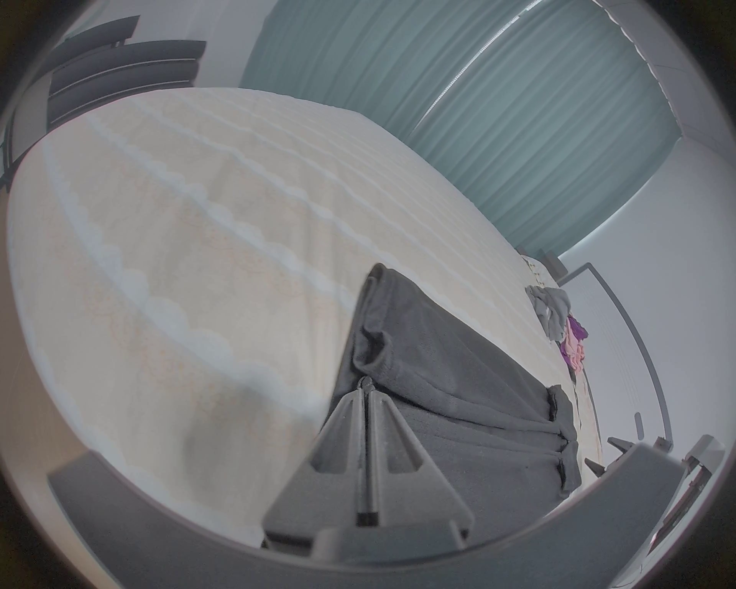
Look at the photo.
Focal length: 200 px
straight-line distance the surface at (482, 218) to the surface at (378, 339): 1.091 m.
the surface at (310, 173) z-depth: 0.213 m.
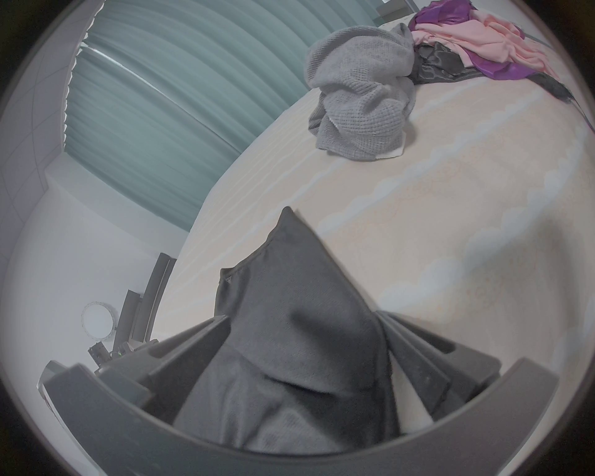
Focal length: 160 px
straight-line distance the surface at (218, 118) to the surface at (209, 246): 1.216 m.
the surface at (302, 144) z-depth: 0.285 m.
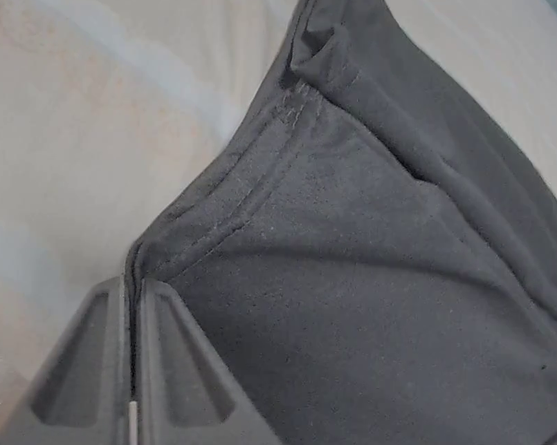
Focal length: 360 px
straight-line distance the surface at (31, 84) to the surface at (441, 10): 0.333 m.
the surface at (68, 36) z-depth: 0.090 m.
